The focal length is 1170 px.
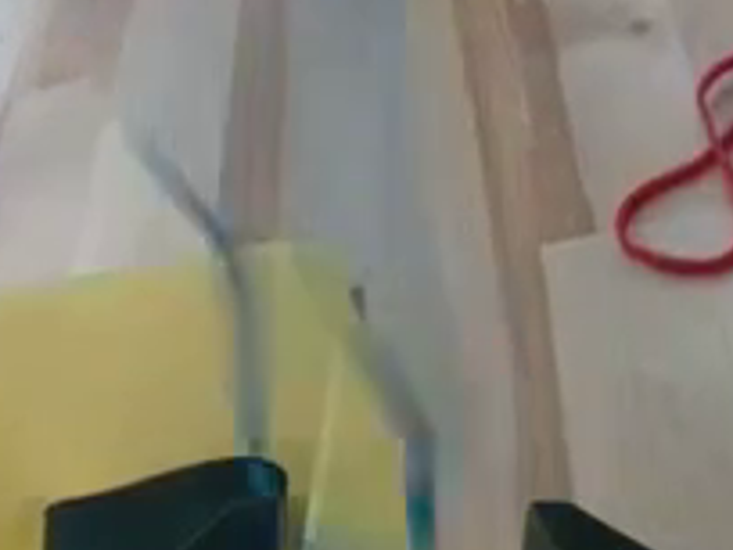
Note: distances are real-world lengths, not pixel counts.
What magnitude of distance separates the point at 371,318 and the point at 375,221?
3.3cm

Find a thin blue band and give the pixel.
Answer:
(346, 425)

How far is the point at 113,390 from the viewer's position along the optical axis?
236 mm

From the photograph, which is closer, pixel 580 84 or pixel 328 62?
pixel 580 84

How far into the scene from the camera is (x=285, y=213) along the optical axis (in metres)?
0.317

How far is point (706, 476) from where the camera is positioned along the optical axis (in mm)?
225

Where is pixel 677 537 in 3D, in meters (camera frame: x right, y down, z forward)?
(0.058, 0.049, 0.218)

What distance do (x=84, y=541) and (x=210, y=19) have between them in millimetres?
211

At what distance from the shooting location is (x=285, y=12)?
1.259 ft

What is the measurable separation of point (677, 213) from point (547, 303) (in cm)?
3.7

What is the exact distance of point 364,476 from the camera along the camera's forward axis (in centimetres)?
20.7

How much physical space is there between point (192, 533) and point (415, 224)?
104 mm

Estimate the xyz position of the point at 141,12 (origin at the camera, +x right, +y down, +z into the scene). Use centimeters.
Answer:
(-8.0, -9.2, 41.4)

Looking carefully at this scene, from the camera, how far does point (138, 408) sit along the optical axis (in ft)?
0.783

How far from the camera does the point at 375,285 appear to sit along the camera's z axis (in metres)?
0.287

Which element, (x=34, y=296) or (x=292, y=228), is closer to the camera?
(x=34, y=296)

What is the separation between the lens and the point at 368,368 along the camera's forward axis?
270mm

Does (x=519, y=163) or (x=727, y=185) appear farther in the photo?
(x=519, y=163)
